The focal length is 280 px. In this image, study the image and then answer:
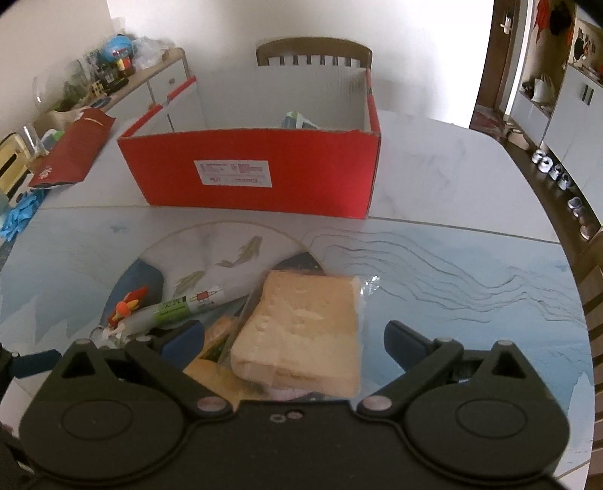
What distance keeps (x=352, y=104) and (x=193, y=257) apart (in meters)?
0.31

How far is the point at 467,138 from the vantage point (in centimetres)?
39.5

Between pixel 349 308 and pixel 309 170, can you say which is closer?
pixel 349 308

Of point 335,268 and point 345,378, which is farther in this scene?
point 335,268

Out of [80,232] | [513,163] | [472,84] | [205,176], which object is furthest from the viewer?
[472,84]

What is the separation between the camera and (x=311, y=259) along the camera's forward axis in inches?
10.52

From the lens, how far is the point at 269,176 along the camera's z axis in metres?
0.26

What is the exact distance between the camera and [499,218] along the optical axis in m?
0.29

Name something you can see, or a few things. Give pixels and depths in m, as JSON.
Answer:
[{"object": "red box", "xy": [260, 166], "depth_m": 0.252}, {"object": "table", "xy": [452, 264], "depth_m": 0.253}]

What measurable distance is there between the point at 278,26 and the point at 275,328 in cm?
113.6

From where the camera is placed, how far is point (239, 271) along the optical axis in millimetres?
264

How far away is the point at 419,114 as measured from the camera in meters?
1.03

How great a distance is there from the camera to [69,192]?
0.39 meters

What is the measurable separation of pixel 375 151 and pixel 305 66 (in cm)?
22.4

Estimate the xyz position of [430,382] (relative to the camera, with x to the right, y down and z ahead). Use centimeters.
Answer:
(3.7, 3.4, 6.5)

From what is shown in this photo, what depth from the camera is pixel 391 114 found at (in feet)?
1.44

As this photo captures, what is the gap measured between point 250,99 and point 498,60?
2.92 meters

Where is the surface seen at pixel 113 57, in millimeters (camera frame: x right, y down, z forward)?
(-751, -824, 744)
